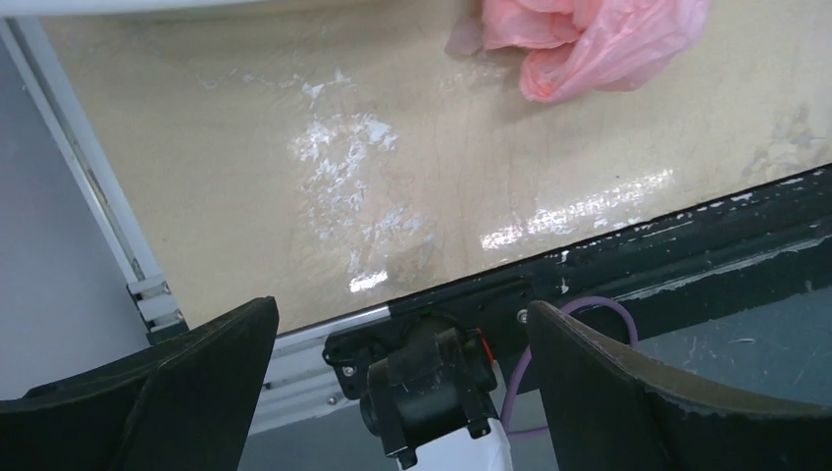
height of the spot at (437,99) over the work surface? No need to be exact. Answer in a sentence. It's 0.00 metres up.
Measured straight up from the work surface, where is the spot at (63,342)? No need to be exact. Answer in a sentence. It's 0.05 metres up.
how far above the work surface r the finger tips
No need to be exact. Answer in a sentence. I'd estimate 0.23 metres.
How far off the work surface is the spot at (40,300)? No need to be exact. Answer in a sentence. It's 0.05 metres up.
